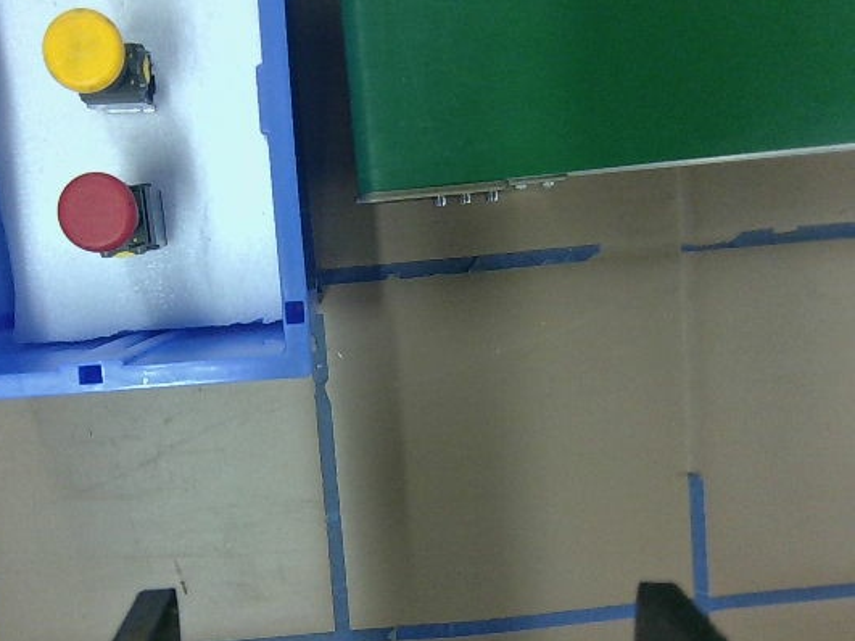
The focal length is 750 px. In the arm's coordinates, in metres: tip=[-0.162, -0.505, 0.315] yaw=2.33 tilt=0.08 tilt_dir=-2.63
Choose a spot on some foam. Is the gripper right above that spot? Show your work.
Foam: at (184, 4)
Going straight down, the gripper lands at: (358, 407)
Gap right in the image ≈ -0.095 m
Gap up in the image ≈ 0.241 m
Image right, in the arm's axes = (cos(yaw), sin(yaw)) = (cos(2.33), sin(2.33)) = (-0.688, 0.725)
Image up, in the arm's axes = (-sin(yaw), cos(yaw)) = (-0.725, -0.688)
Move = gap right * image right + gap up * image up = -0.095 * (-0.688, 0.725) + 0.241 * (-0.725, -0.688) = (-0.109, -0.235) m
New position = tip + move = (-0.162, -0.505) + (-0.109, -0.235) = (-0.271, -0.740) m
Distance to move = sqrt((-0.109)^2 + (-0.235)^2) = 0.259 m
Lined up (within 0.02 m)? 0.259 >= 0.02, so no
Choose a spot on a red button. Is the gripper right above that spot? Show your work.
Red button: at (99, 215)
Going straight down, the gripper lands at: (358, 407)
Gap right in the image ≈ -0.127 m
Gap up in the image ≈ 0.112 m
Image right, in the arm's axes = (cos(yaw), sin(yaw)) = (cos(2.33), sin(2.33)) = (-0.688, 0.725)
Image up, in the arm's axes = (-sin(yaw), cos(yaw)) = (-0.725, -0.688)
Move = gap right * image right + gap up * image up = -0.127 * (-0.688, 0.725) + 0.112 * (-0.725, -0.688) = (0.006, -0.169) m
New position = tip + move = (-0.162, -0.505) + (0.006, -0.169) = (-0.156, -0.674) m
Distance to move = sqrt(0.006^2 + (-0.169)^2) = 0.169 m
Lined up (within 0.02 m)? 0.169 >= 0.02, so no
